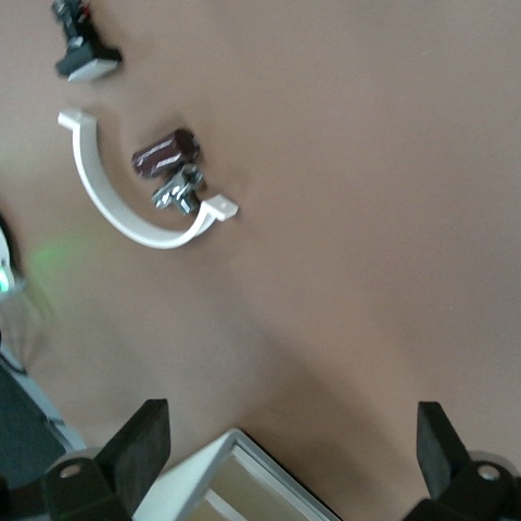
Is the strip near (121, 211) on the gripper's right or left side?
To center on the strip near (121, 211), the arm must translate left.
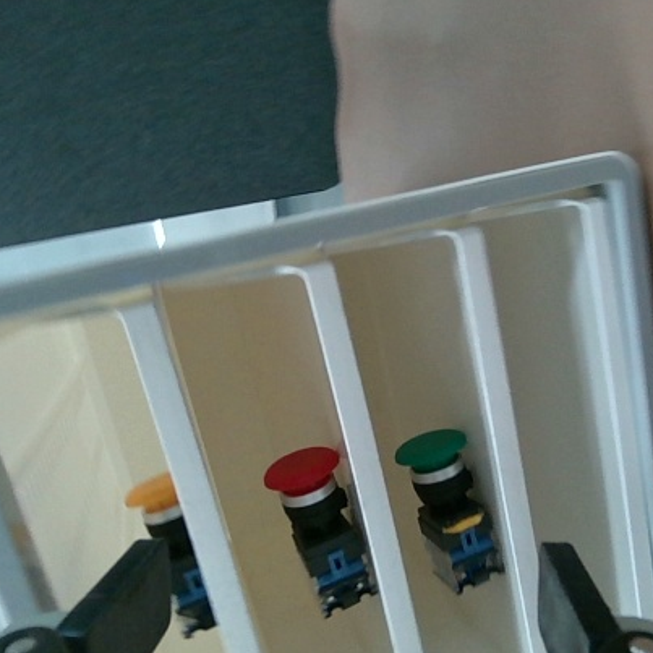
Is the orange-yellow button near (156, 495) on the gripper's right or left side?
To center on the orange-yellow button near (156, 495), the arm must translate left.
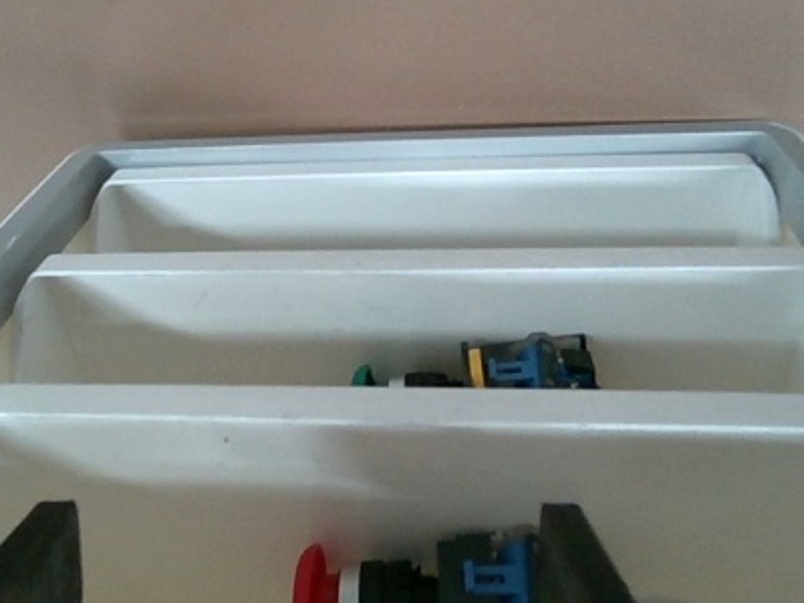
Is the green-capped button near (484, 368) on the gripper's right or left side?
To center on the green-capped button near (484, 368), the arm must translate right.
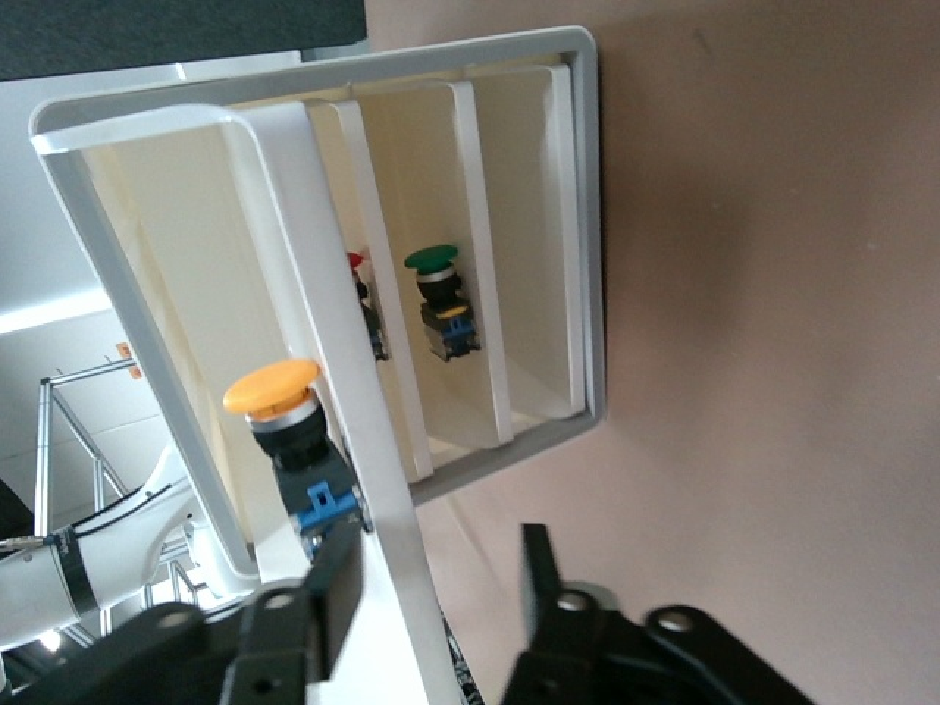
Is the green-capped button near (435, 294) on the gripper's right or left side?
To center on the green-capped button near (435, 294), the arm must translate left.
